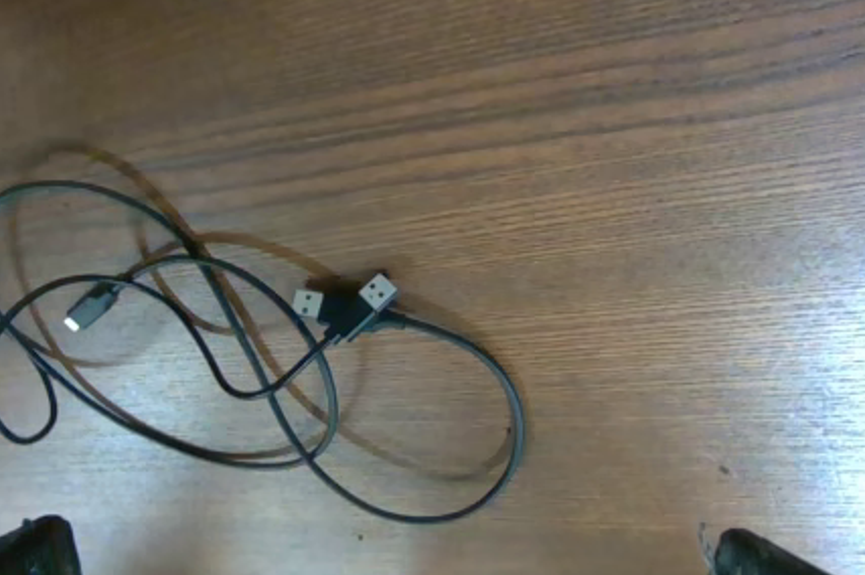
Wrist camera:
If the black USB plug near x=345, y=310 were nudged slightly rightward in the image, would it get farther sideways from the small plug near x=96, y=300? yes
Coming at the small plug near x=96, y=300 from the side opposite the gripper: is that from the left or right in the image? left
